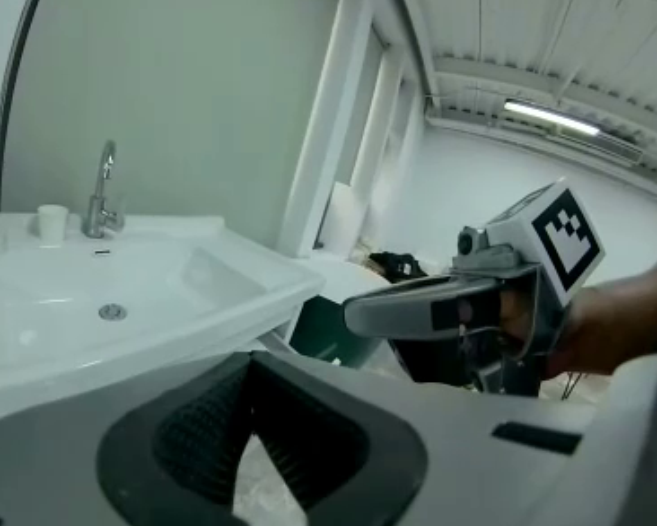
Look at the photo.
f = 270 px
**Question:** Which sits further from the lens, the point at [56, 298] or the point at [270, 180]? Use a full sentence.
**Answer:** For the point at [270, 180] versus the point at [56, 298], the deeper object is the point at [270, 180].

**Question:** Is the point at [189, 313] located more distant from the camera compared to the point at [313, 149]? (yes/no)
**Answer:** No

**Question:** Which of the point at [221, 422] and the point at [126, 9] is at the greater distance from the camera? Use a full sentence.
**Answer:** For the point at [221, 422] versus the point at [126, 9], the deeper object is the point at [126, 9].

**Question:** Tell me how far into the scene the point at [221, 288] sits, measured from the camera. [cm] Answer in a sentence.
**Answer:** The distance from the camera to the point at [221, 288] comes out to 72.2cm.

